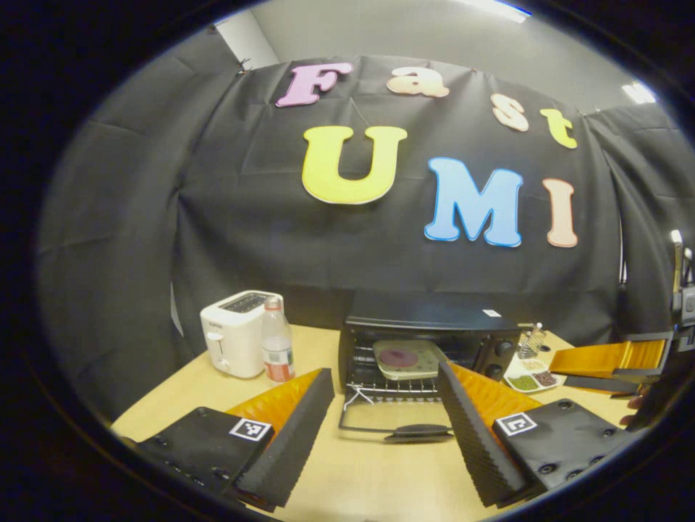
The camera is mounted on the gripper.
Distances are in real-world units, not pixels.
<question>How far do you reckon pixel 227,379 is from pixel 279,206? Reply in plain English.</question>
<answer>Roughly 23.4 in.</answer>
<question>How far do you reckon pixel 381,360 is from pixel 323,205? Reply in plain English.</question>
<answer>Roughly 21.0 in.</answer>
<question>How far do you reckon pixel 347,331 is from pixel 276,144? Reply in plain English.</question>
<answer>Roughly 28.8 in.</answer>
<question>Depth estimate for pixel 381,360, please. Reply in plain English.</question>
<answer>About 16.8 in.</answer>
